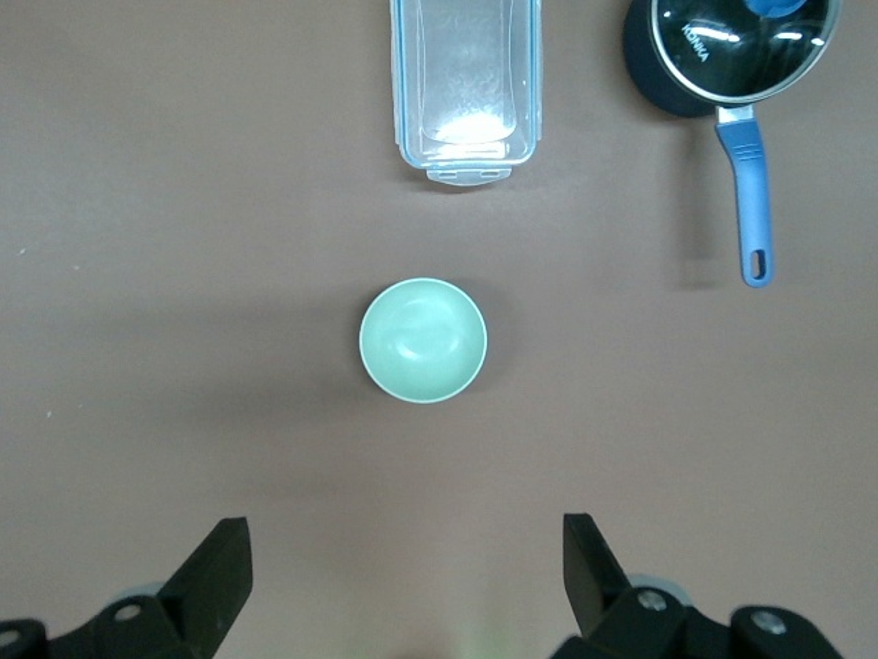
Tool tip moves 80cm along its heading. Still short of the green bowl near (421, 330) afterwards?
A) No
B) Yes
A) No
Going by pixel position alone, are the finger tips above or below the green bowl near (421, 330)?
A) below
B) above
A) below
